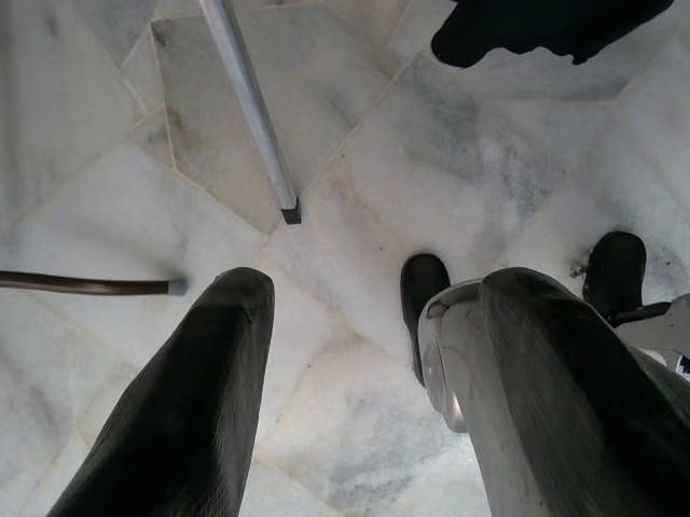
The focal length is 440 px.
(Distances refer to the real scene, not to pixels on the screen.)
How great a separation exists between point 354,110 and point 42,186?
0.48 m

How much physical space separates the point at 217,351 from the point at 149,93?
2.199 ft

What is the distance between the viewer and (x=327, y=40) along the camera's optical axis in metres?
0.60

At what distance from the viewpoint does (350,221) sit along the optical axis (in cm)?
62.2

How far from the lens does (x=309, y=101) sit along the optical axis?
60.9cm

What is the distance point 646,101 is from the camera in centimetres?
58.4

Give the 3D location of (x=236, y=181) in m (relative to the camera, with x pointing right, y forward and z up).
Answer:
(-0.166, 0.626, 0.113)

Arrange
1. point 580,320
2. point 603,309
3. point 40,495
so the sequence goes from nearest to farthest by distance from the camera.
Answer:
point 580,320 → point 603,309 → point 40,495

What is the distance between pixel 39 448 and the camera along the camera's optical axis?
2.284 feet

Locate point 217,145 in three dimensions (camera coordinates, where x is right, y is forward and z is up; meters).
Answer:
(-0.193, 0.623, 0.164)

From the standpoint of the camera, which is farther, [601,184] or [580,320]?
[601,184]

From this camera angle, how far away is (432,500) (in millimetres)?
653

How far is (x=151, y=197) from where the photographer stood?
638 mm

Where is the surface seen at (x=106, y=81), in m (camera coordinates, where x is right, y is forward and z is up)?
(-0.356, 0.624, 0.259)

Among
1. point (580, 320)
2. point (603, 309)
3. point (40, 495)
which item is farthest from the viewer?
point (40, 495)

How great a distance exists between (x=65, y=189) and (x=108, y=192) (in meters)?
0.07

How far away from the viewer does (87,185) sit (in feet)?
2.10

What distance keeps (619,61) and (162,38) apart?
63.1 cm

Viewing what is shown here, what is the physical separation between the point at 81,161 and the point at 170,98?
0.543 feet

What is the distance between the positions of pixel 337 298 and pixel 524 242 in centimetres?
27.5

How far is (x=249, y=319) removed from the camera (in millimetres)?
75

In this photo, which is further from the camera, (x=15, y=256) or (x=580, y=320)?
(x=15, y=256)

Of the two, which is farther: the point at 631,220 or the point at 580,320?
the point at 631,220
